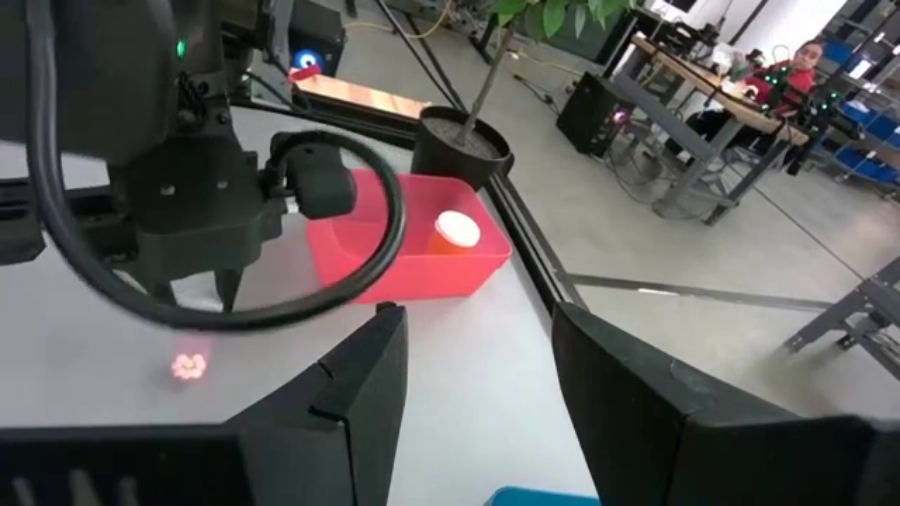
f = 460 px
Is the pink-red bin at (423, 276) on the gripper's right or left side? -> left
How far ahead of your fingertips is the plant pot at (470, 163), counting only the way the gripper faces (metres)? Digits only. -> 0.411
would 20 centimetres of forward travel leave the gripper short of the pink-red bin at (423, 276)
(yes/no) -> yes
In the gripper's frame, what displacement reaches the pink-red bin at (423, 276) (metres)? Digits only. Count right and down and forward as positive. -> (-0.033, 0.113, 0.283)
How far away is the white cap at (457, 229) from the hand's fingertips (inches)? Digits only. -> 13.2
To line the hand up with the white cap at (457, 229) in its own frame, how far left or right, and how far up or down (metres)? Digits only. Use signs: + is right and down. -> (-0.002, 0.082)
